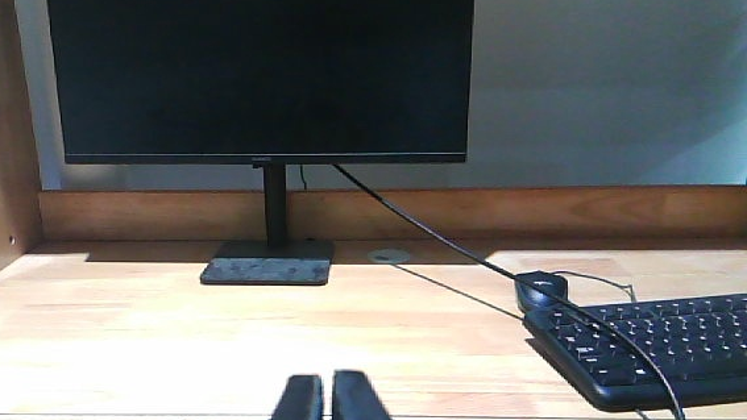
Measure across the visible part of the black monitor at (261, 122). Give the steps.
Actual span ≈ 53.7 cm
Endpoints: (62, 122), (465, 122)
Span in pixels = 465 − 62 = 403 px
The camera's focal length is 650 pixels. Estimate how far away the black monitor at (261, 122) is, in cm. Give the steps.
Distance from the camera = focal length × actual span ÷ span in pixels = 650 × 53.7 ÷ 403 = 86.6 cm
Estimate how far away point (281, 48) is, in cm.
85.2
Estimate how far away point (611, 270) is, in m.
0.915
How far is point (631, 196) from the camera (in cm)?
104.3
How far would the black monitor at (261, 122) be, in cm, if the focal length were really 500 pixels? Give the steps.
Distance from the camera = focal length × actual span ÷ span in pixels = 500 × 53.7 ÷ 403 = 66.6 cm
